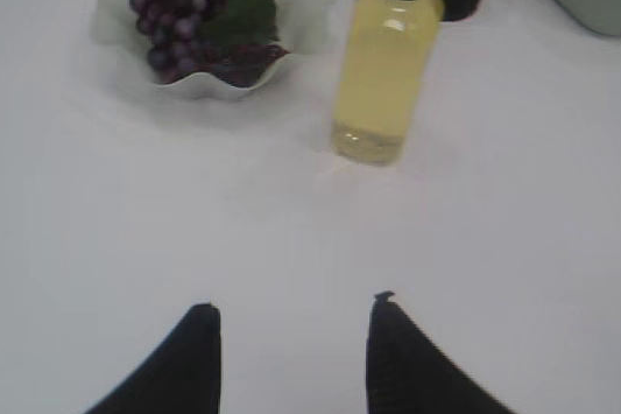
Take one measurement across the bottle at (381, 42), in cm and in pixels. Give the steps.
Actual span ≈ 5.4 cm
Opposite edges: (349, 36), (430, 53)
Apparent span = √((430 - 349)² + (53 - 36)²) = 83 px
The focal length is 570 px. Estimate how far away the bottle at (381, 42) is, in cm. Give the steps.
Depth = focal length · actual span / apparent span = 570 · 5.4 / 83 = 37.1 cm
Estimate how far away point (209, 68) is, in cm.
49.5
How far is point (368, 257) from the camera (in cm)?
41.1
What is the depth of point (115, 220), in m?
0.43
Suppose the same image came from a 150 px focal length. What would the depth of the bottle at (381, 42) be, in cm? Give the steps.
Depth = focal length · actual span / apparent span = 150 · 5.4 / 83 = 9.8 cm
